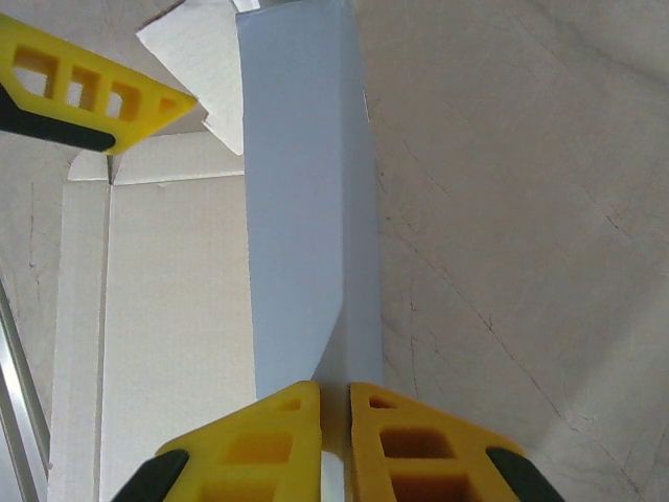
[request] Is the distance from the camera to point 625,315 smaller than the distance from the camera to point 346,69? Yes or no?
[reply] no
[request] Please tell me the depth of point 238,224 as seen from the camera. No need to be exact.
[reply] 9 inches
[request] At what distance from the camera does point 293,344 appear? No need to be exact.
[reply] 4 inches
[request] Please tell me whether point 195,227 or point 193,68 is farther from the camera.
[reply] point 195,227
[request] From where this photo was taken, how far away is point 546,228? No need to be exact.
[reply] 8 inches
